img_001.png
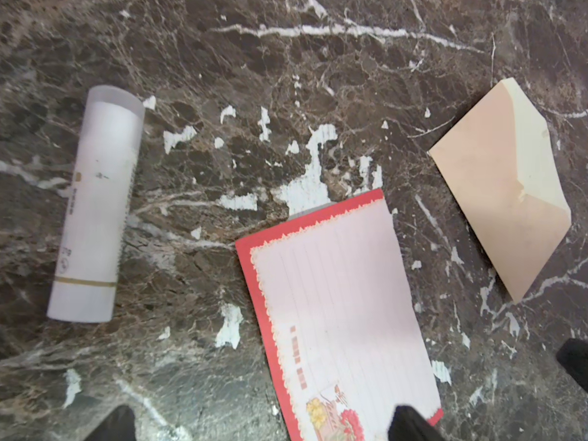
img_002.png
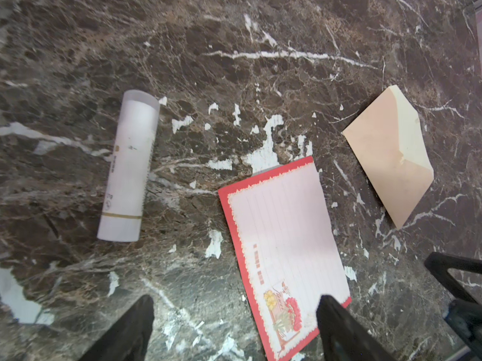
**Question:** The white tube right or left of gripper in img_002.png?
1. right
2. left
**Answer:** 2

